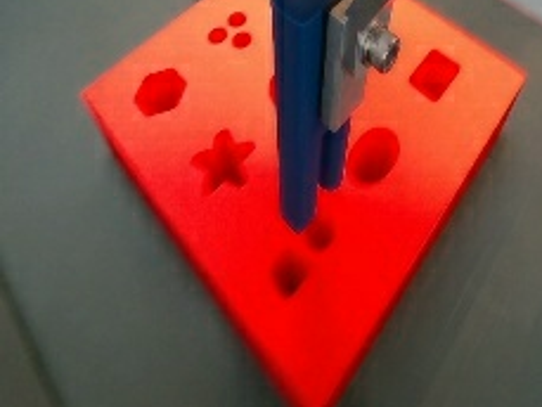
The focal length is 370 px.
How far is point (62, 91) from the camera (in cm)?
33.6
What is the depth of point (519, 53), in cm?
34.5
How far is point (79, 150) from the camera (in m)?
0.304
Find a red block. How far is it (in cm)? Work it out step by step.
Location: (190, 114)
Edges: (117, 66), (424, 252)
Apparent size = √((424 − 117)² + (252 − 66)²) = 359 px
Actual size ≈ 23.4 cm
Distance from the camera = focal length × actual size / apparent size = 370 × 23.4 / 359 = 24.1 cm
